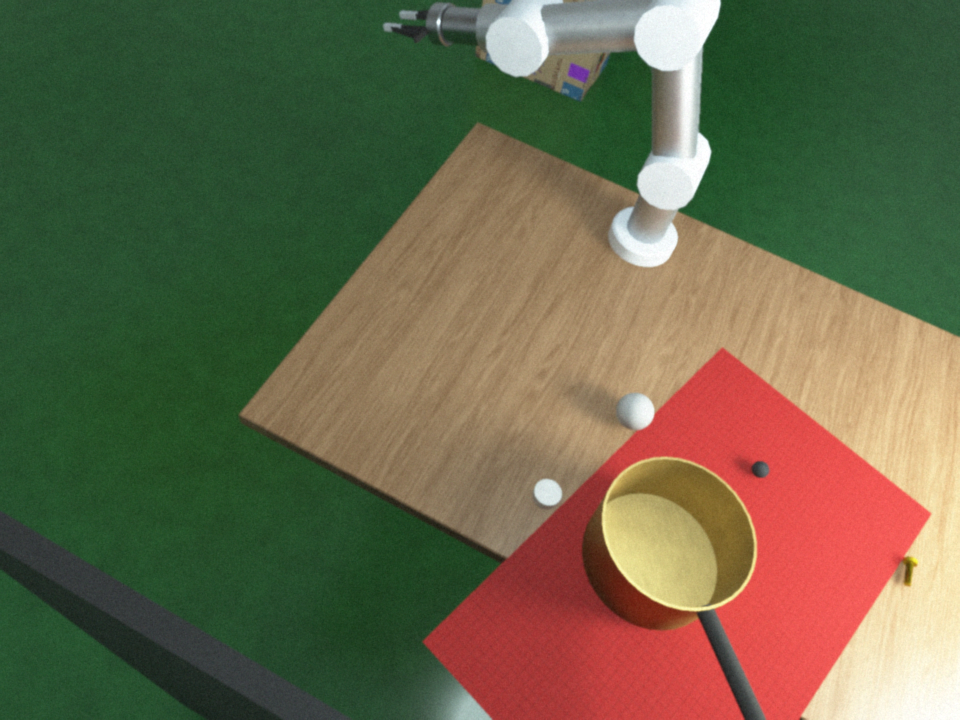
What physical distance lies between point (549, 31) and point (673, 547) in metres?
0.755

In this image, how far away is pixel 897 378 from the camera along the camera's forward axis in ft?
4.140

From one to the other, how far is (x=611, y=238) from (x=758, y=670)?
2.403 feet

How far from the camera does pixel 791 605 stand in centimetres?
101.8

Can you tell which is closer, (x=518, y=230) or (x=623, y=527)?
(x=623, y=527)

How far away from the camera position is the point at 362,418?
1.086 m

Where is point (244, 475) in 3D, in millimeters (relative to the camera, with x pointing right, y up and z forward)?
(-558, -274, 1755)

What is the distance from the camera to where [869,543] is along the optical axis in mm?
1085

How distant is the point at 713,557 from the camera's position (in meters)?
1.036

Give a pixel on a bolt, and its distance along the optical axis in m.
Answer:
[909,569], 1.056 m

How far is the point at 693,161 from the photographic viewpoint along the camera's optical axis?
1.161 meters

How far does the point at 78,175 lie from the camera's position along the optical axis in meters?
2.183

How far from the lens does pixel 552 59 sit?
8.545 feet

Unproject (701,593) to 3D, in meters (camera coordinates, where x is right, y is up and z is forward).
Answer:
(0.301, -0.317, 1.006)

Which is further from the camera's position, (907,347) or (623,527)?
(907,347)

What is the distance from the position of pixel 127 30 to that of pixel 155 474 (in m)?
1.702

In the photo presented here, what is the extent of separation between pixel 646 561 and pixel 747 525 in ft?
0.483

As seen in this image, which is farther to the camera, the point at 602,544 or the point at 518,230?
the point at 518,230
